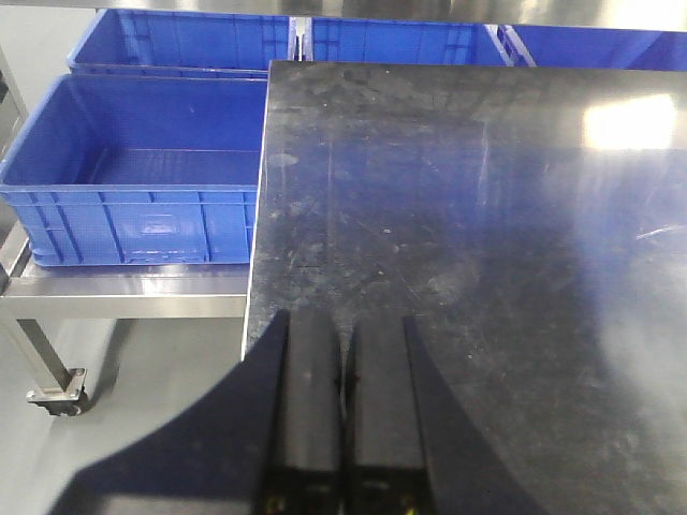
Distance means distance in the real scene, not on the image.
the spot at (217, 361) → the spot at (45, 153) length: 0.593m
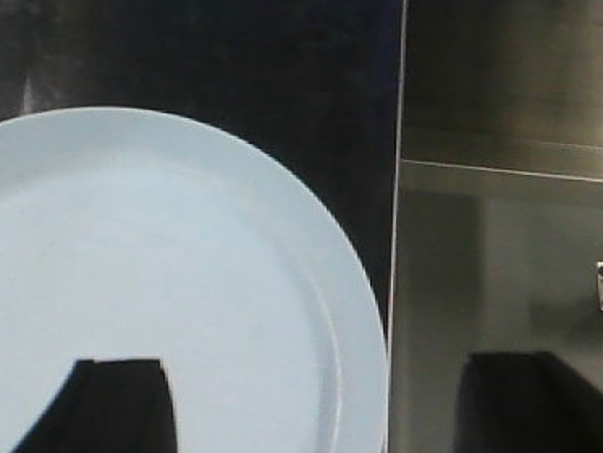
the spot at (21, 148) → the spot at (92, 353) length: 0.075m
